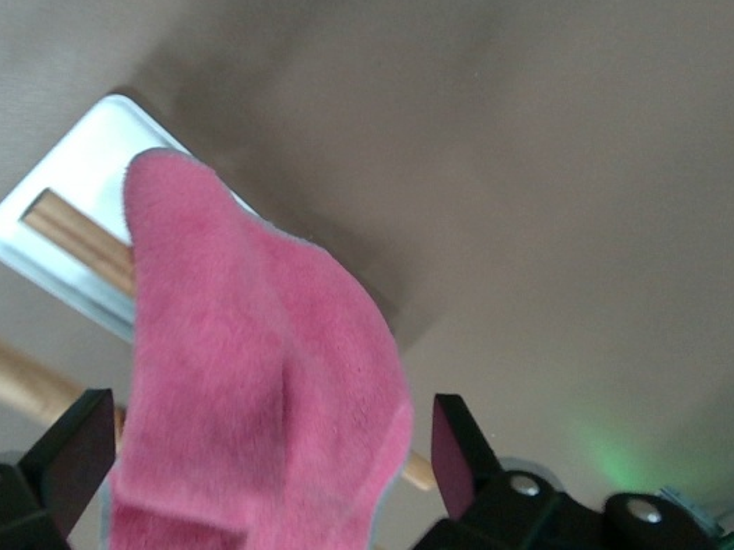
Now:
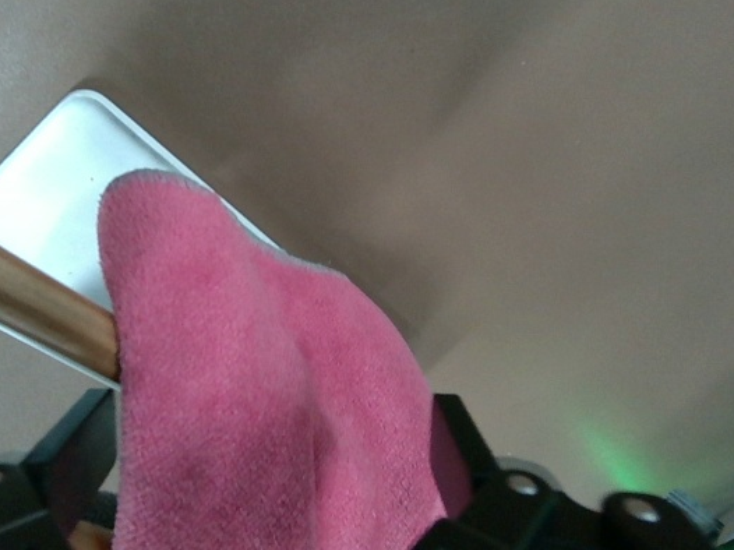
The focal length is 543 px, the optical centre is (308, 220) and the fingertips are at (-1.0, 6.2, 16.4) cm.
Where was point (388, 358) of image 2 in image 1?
[358, 314]
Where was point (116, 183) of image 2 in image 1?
[137, 158]
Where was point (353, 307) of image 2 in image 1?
[330, 274]
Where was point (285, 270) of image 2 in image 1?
[272, 238]
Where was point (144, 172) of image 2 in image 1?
[157, 149]
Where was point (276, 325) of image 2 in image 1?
[261, 278]
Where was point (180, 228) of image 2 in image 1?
[182, 189]
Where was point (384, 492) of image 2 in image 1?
[346, 414]
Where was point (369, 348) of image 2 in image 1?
[341, 305]
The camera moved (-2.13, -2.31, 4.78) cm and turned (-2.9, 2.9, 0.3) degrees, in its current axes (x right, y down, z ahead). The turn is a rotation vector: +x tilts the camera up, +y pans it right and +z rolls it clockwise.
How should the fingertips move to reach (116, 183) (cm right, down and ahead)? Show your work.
In image 1: (137, 158)
Lens distortion: small
Without the rotation = (137, 158) rotated by (2.9, -2.9, -0.3) degrees = (105, 130)
Parallax in y = 130 - 183 = -53 px
Pixels from centre = 130 - 220 = -90 px
Depth = (focal length * move down - pixels from centre * move ahead) / parallax = (543 * (-2.31) - (-90) * 4.78) / (-53) = (-1254.33 - (-430.2)) / (-53) = -824.13 / (-53) = 15.5 cm
Right of the camera = (x - centre x) * depth / focal length = (116 - 308) * 15.5 / 543 = -5.5 cm
Down from the camera = (y - centre y) * depth / focal length = (183 - 220) * 15.5 / 543 = -1.1 cm
Offset = (right, down, depth) - fingertips = (-5.5, -1.1, 15.5) - (-1.0, 6.2, 16.4) = (-4.5, -7.3, -0.9) cm
Between the fingers? no
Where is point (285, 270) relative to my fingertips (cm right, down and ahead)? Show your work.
In image 1: (272, 238)
Lens distortion: small
Without the rotation = (272, 238) rotated by (2.9, -2.9, -0.3) degrees = (244, 211)
Parallax in y = 211 - 270 = -59 px
Pixels from centre = 211 - 220 = -9 px
Depth = (focal length * move down - pixels from centre * move ahead) / parallax = (543 * (-2.31) - (-9) * 4.78) / (-59) = (-1254.33 - (-43.02)) / (-59) = -1211.31 / (-59) = 20.5 cm
Right of the camera = (x - centre x) * depth / focal length = (285 - 308) * 20.5 / 543 = -0.9 cm
Down from the camera = (y - centre y) * depth / focal length = (270 - 220) * 20.5 / 543 = 1.9 cm
Offset = (right, down, depth) - fingertips = (-0.9, 1.9, 20.5) - (-1.0, 6.2, 16.4) = (0.1, -4.3, 4.1) cm
Between the fingers? no
